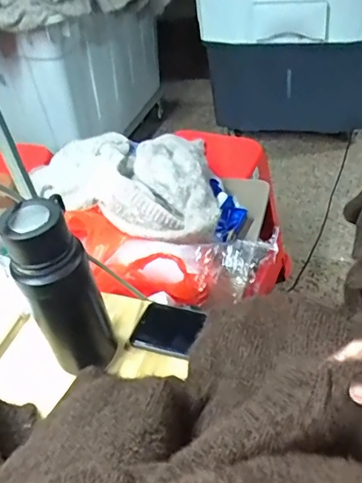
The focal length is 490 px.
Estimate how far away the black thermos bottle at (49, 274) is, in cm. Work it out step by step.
Opposite edges: (24, 199), (103, 368)
Physical span ≈ 22.6 cm
Span in the image = √((103 - 24)² + (368 - 199)²) = 187 px
Distance from the camera = focal length × physical span / span in the image = 490 × 22.6 / 187 = 59.2 cm
